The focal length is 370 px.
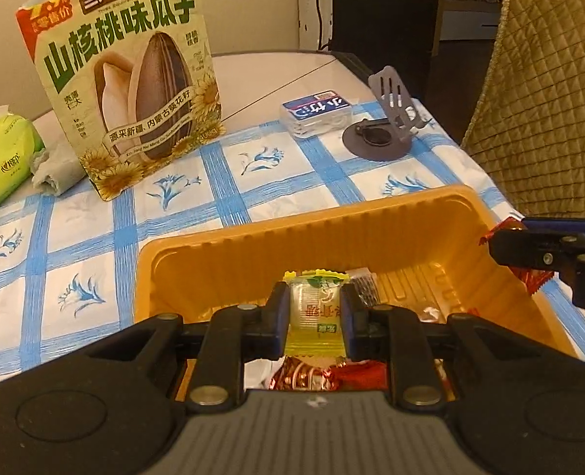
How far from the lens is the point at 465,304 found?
0.281 m

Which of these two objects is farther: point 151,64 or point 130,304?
point 151,64

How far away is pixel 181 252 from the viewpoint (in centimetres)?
26.5

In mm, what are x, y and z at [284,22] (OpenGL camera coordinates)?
(-34, 662, -988)

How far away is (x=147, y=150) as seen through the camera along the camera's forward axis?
39.9 centimetres

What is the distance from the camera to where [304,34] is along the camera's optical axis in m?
0.955

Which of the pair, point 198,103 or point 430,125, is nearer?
point 198,103

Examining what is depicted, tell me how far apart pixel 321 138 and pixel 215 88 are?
0.149 meters

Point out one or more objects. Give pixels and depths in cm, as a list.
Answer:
- yellow-green candy (314,309): 14.3 cm
- large sunflower-seed bag (126,74): 32.4 cm
- tablecloth (82,245): 35.5 cm
- orange tray (306,231): 27.2 cm

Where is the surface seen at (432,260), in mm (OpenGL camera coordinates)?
(126, -23, -312)

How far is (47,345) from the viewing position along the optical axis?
27.6 centimetres

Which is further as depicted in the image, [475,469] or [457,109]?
[457,109]

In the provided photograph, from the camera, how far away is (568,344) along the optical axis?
0.183 meters

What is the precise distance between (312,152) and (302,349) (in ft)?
1.052

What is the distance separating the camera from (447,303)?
28.6cm

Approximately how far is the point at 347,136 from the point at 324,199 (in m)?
0.119

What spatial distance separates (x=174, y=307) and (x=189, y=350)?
0.180 metres

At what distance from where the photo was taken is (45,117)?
57.2 centimetres
